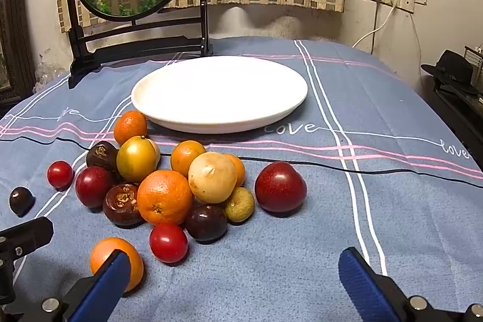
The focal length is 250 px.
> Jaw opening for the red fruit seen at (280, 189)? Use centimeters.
3.9 cm
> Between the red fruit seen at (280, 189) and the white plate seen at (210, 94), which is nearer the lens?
The red fruit
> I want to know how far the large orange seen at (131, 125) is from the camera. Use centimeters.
26.7 cm
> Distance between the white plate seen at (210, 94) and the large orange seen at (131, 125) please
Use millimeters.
149 mm
